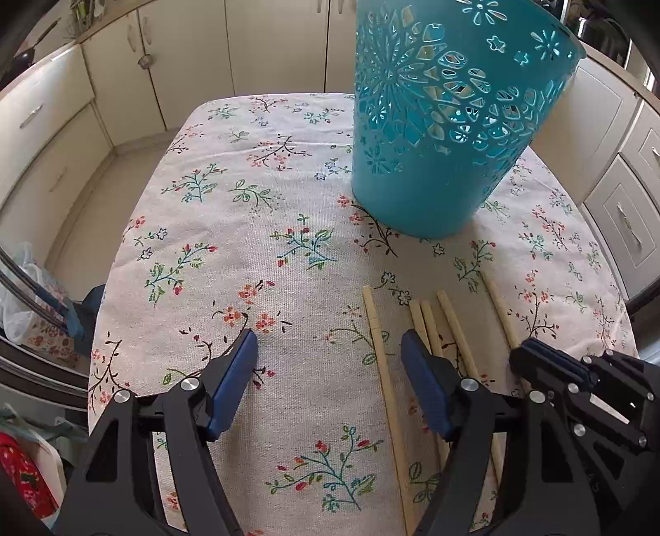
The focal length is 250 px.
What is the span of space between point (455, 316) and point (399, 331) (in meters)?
0.036

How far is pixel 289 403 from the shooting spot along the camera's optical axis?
10.6 centimetres

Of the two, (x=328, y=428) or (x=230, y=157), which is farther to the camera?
(x=230, y=157)

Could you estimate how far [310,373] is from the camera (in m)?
0.115

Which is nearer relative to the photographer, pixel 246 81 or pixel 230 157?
pixel 230 157

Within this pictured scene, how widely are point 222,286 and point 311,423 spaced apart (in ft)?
0.288

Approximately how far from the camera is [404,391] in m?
0.112

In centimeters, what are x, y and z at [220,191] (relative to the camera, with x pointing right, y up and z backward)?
(-8.2, 5.9, -17.5)

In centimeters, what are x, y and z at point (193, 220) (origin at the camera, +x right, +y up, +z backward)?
(-9.5, 3.4, -15.9)

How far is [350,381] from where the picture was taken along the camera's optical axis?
0.375 feet

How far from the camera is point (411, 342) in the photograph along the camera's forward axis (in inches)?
4.16

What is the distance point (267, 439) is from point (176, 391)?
53 mm

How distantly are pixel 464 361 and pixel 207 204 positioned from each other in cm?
19.8

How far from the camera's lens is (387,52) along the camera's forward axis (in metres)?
0.076

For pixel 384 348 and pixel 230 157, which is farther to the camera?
pixel 230 157

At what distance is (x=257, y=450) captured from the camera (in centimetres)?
9.2

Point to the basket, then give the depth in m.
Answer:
(446, 124), 0.087 m

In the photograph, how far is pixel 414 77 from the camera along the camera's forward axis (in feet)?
0.254
